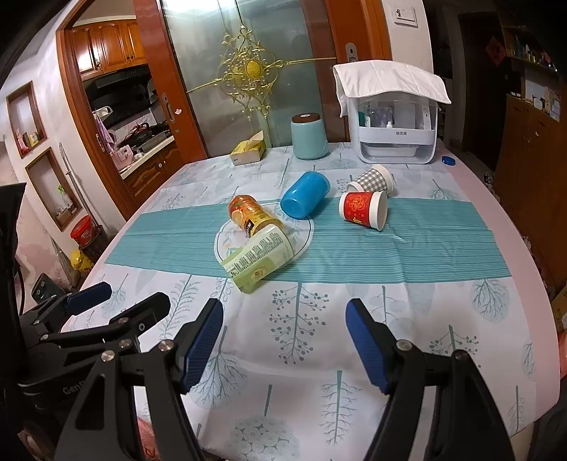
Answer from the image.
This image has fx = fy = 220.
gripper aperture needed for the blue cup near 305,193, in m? About 0.065 metres, judging by the image.
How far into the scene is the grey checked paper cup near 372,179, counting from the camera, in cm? That's 39.4 centimetres.
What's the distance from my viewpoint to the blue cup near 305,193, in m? 0.407 metres from the camera.
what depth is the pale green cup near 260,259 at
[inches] Looks like 12.1 inches.
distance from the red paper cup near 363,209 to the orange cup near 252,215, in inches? About 7.6 inches.
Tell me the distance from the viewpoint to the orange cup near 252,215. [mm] 375 millimetres, roughly.
